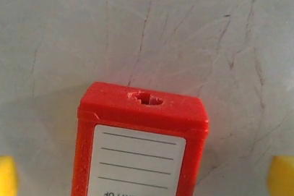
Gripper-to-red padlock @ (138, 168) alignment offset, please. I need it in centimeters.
0.1 cm left / 0.7 cm up

